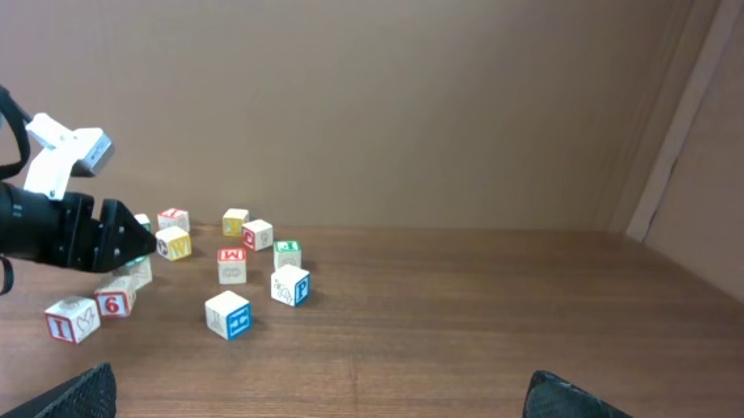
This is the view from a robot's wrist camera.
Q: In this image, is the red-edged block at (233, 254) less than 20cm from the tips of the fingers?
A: No.
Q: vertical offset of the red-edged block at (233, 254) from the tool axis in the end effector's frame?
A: Down 15.1cm.
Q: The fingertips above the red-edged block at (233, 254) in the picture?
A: No.
